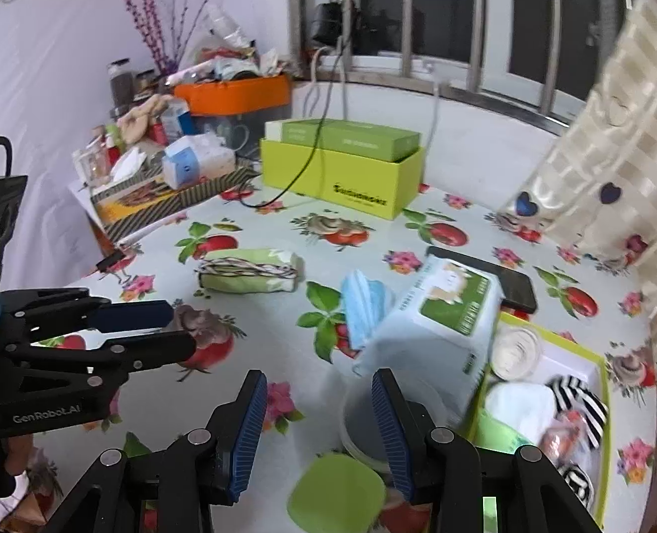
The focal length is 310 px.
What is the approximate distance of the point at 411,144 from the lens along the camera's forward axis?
477 millimetres

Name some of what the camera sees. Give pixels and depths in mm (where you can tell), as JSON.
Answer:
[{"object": "black phone", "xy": [512, 283], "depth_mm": 355}, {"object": "yellow-green tray", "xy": [604, 407]}, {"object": "lidded jar", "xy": [362, 423], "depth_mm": 170}]

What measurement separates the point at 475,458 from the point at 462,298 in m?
0.200

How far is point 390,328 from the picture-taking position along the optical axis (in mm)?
232

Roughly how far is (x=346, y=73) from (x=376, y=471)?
0.703 m

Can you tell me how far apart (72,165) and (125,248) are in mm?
759

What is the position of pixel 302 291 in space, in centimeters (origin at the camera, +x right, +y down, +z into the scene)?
(-3.0, 2.8, 34.6)

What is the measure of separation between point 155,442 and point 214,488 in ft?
0.660

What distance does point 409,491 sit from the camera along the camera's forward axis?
0.200 feet

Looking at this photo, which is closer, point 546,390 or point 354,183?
point 546,390

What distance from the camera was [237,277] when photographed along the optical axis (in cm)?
32.4

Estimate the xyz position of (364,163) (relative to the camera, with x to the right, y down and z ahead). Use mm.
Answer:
(56, -159, 450)

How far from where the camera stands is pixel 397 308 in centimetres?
24.7

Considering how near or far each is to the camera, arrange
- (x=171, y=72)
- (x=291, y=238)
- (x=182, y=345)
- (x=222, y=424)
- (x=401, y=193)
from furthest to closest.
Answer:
1. (x=171, y=72)
2. (x=401, y=193)
3. (x=291, y=238)
4. (x=182, y=345)
5. (x=222, y=424)

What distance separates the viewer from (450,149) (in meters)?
0.533

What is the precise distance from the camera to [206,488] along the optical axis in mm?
57

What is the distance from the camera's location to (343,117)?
2.094 ft

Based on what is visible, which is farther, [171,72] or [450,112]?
[171,72]
